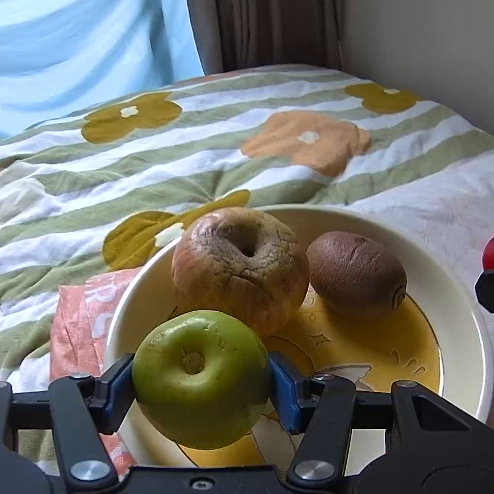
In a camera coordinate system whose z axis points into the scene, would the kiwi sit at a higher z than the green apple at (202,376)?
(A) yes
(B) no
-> A
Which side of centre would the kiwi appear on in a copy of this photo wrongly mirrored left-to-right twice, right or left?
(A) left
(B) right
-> B
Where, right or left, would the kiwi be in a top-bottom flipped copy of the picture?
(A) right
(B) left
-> A
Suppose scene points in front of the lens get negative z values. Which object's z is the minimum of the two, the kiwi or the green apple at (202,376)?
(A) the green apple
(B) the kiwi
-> B
